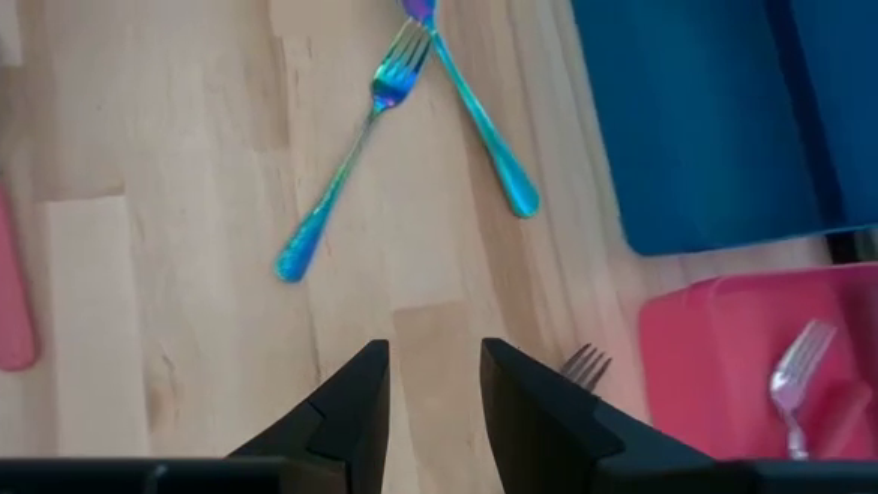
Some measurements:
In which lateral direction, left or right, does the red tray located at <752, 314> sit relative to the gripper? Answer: right
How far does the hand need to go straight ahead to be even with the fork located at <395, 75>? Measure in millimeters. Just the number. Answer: 234
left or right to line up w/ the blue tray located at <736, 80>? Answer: right
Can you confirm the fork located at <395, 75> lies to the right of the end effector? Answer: no
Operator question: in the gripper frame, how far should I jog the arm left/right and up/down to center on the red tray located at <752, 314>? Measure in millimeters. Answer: right 240, down 90
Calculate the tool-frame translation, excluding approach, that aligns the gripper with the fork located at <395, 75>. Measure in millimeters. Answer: left 11, up 65
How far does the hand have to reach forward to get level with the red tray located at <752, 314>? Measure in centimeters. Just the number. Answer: 21.1
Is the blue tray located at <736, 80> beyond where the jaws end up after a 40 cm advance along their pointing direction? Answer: no
